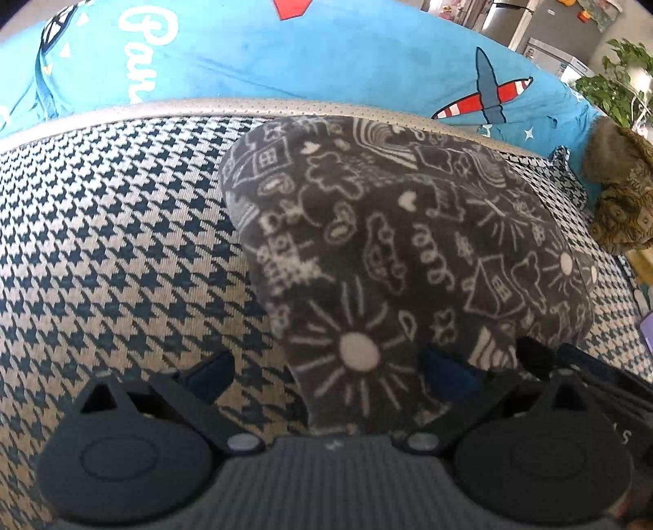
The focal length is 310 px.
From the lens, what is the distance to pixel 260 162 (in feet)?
0.507

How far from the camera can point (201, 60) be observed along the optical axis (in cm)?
25.8

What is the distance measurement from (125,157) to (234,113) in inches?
5.14

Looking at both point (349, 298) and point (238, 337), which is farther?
point (238, 337)

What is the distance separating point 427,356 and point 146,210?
21.6 centimetres

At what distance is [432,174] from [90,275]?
0.234 m

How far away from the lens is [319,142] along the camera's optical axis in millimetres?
161

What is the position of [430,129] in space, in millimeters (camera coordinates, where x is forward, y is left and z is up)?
(349, -128, 199)

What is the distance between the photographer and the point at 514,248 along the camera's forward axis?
0.526 feet

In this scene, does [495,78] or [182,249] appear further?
[495,78]

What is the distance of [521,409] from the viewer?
77 mm

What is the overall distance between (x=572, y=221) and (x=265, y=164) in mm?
423

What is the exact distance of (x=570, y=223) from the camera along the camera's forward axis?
32.6cm

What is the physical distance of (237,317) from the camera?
0.177 meters

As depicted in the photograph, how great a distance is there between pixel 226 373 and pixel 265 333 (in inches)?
2.32

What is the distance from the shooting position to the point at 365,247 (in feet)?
0.434

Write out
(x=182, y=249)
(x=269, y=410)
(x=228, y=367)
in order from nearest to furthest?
(x=228, y=367) < (x=269, y=410) < (x=182, y=249)

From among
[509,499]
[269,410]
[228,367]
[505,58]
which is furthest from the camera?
[505,58]

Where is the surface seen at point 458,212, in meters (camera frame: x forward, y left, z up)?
(0.150, -0.067, 0.037)

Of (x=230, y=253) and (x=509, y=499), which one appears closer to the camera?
(x=509, y=499)

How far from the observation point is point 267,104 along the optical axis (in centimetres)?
29.6

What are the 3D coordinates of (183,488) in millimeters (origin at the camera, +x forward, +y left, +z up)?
(43, 29, -40)

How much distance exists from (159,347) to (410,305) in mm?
141
